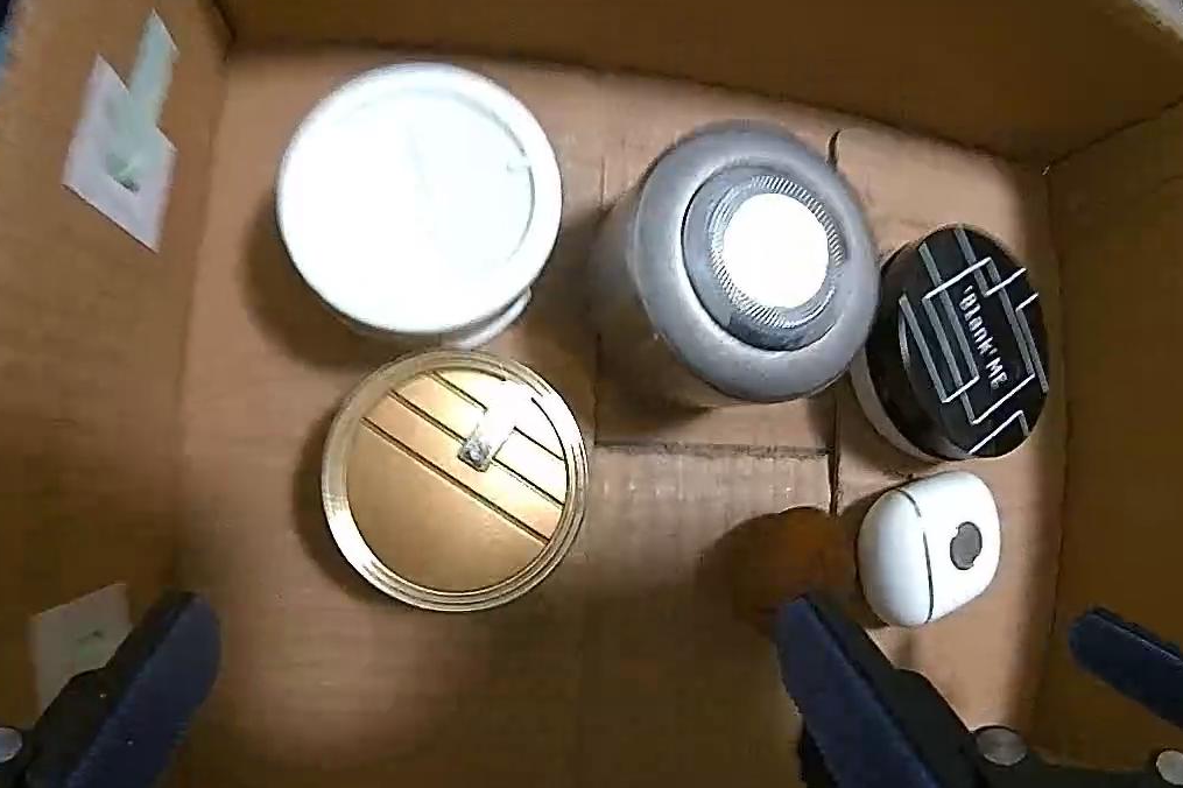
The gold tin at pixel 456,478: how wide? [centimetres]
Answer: That'd be about 6.2 cm.
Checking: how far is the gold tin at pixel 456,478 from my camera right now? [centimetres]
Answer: The gold tin at pixel 456,478 sits about 16.6 cm away.
